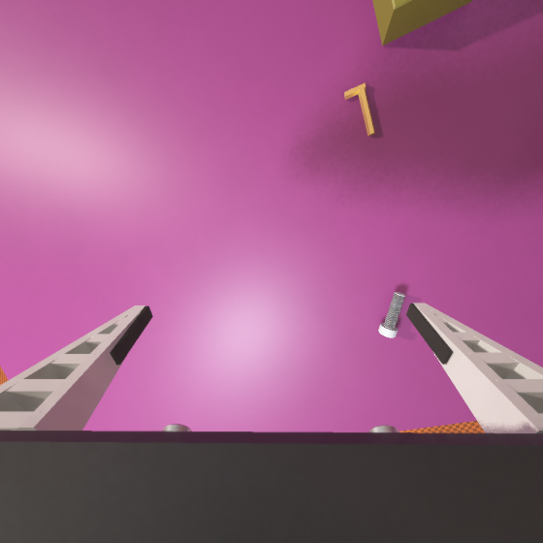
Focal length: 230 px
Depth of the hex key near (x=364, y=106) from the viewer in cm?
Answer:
15.0cm.
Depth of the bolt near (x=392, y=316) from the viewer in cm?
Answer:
16.8cm.
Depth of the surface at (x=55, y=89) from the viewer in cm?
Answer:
20.5cm.
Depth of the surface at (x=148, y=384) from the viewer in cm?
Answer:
25.2cm.
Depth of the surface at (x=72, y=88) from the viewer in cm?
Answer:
20.1cm.
